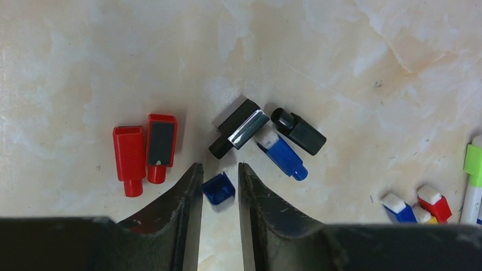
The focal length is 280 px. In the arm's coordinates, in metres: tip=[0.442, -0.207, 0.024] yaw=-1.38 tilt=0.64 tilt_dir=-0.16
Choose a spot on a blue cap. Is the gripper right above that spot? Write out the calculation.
Blue cap: at (281, 153)
Where the gripper would land: (217, 167)
Gap right in the picture: about 0.032 m
Gap up in the picture: about 0.009 m
Picture right, in the arm's axes = (cos(yaw), sin(yaw)) = (cos(-1.38), sin(-1.38)) = (0.190, -0.982)
Picture up, in the arm's axes = (-sin(yaw), cos(yaw)) = (0.982, 0.190)
Move = gap right * picture right + gap up * picture up = 0.032 * (0.190, -0.982) + 0.009 * (0.982, 0.190) = (0.015, -0.030) m
Goal = tip + move = (0.442, -0.207) + (0.015, -0.030) = (0.457, -0.237) m
Distance to move = sqrt(0.015^2 + (-0.030)^2) = 0.034 m
Lined up (within 0.02 m)? 0.034 >= 0.02, so no
